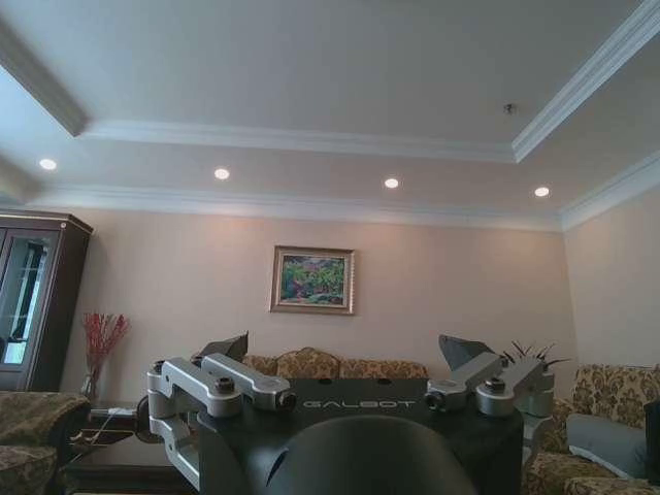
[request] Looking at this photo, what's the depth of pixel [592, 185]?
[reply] About 3.614 meters
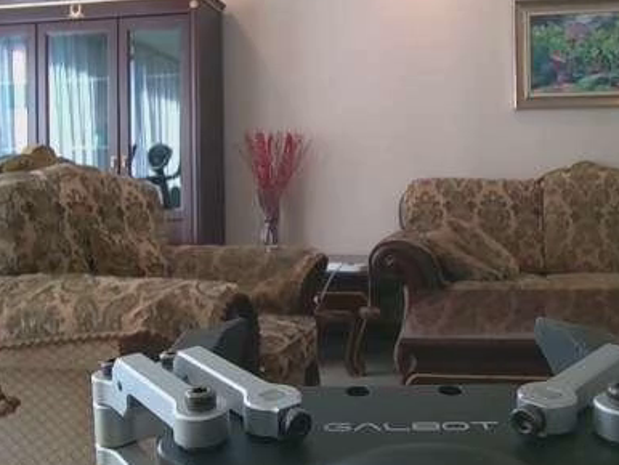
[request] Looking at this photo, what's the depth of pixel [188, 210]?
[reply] About 3.629 meters
